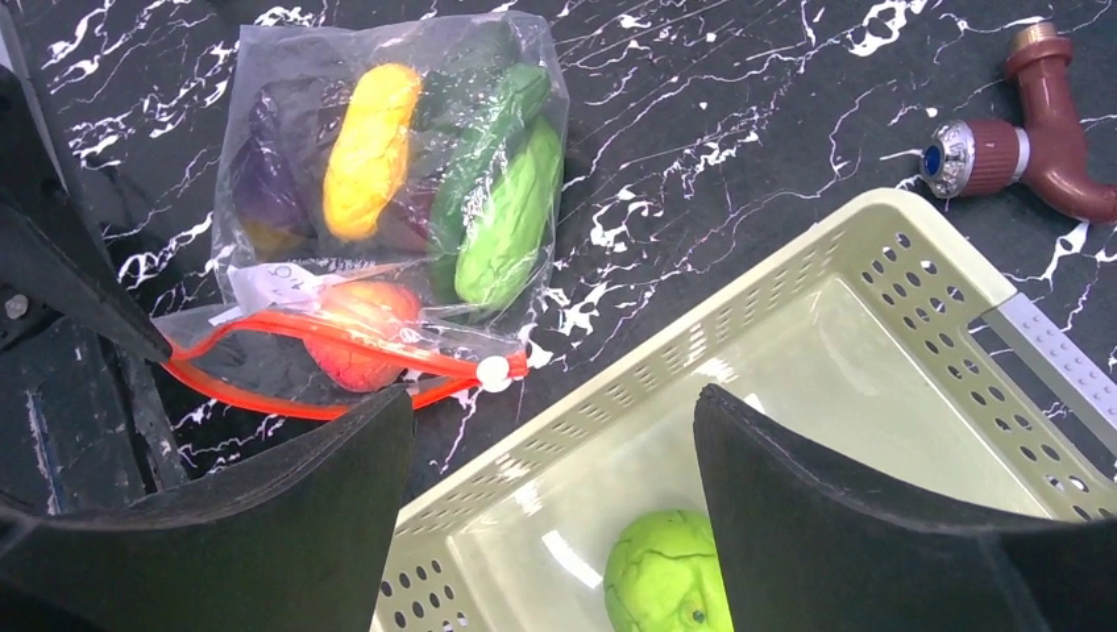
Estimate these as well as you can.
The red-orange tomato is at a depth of 12.1 inches.
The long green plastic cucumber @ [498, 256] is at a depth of 12.6 inches.
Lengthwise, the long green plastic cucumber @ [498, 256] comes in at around 4.4 inches.
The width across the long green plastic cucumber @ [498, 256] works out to 1.5 inches.
